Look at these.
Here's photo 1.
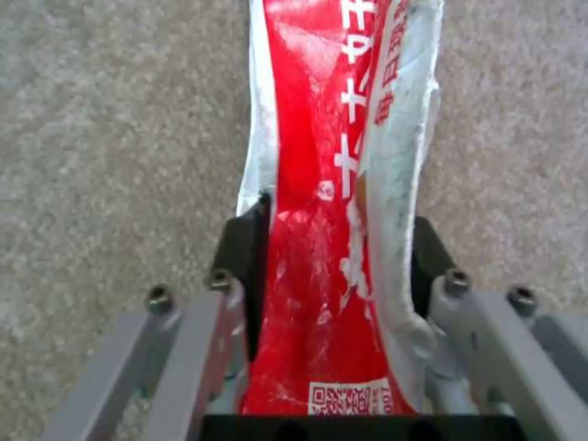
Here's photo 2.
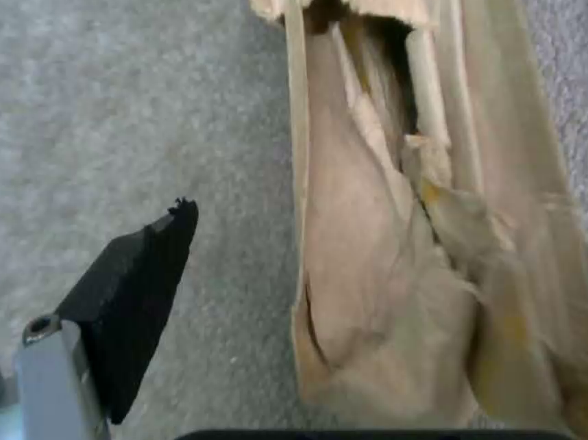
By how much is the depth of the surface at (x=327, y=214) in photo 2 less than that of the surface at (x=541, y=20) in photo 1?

2.9 cm.

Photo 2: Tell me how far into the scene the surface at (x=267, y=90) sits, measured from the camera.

14.1 cm.

